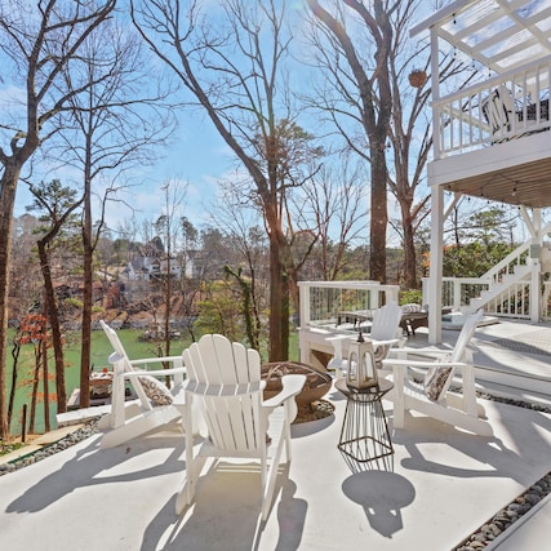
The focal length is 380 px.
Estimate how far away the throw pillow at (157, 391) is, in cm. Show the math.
Edges: (144, 376), (164, 405)
Actual size ~ 32.4 cm
Size in the image = sqrt((164 - 144)**2 + (405 - 376)**2) = 35 px
Distance = focal length * actual size / size in the image = 380 * 32.4 / 35 = 351.8 cm
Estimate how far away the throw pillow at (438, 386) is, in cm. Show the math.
Edges: (448, 367), (432, 401)
Actual size ~ 34.0 cm
Size in the image = sqrt((448 - 432)**2 + (401 - 367)**2) = 38 px
Distance = focal length * actual size / size in the image = 380 * 34.0 / 38 = 340.0 cm
